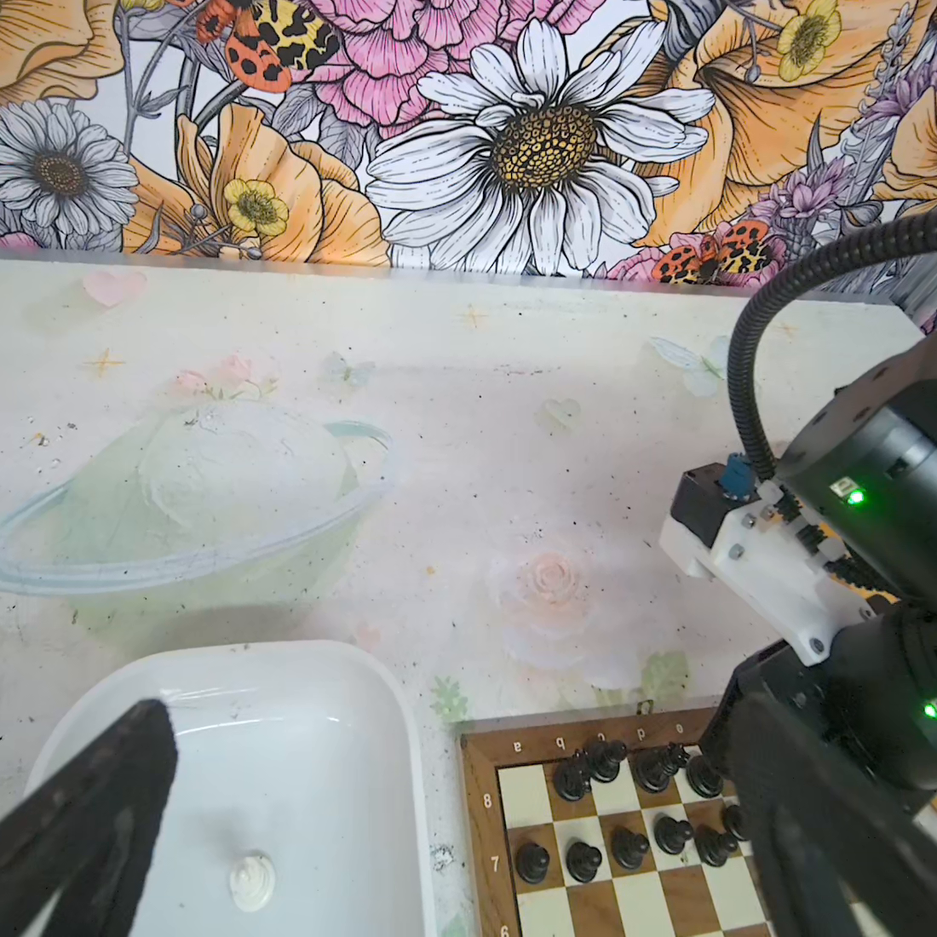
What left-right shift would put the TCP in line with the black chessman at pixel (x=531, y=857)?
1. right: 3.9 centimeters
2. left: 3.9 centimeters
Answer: 1
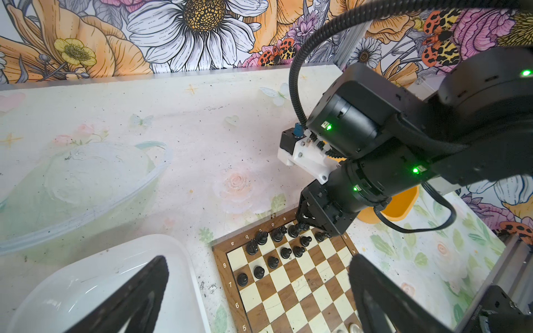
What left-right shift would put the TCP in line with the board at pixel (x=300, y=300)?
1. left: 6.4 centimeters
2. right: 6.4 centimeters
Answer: 2
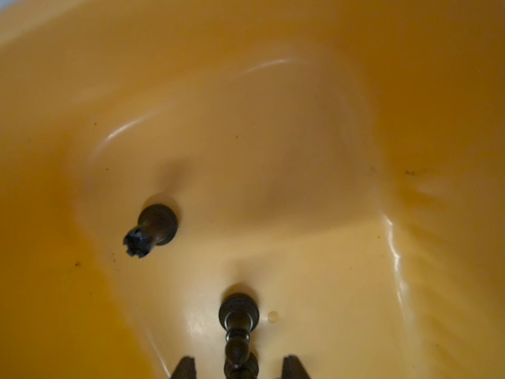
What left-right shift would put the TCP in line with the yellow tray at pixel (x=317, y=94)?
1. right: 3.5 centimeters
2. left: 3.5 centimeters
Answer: 1
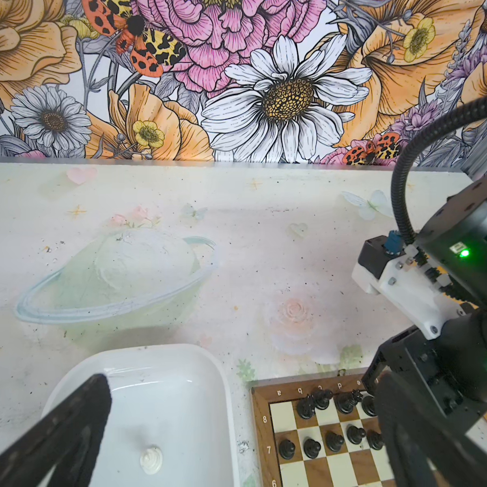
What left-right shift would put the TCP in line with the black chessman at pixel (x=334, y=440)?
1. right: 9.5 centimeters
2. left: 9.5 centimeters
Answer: 1
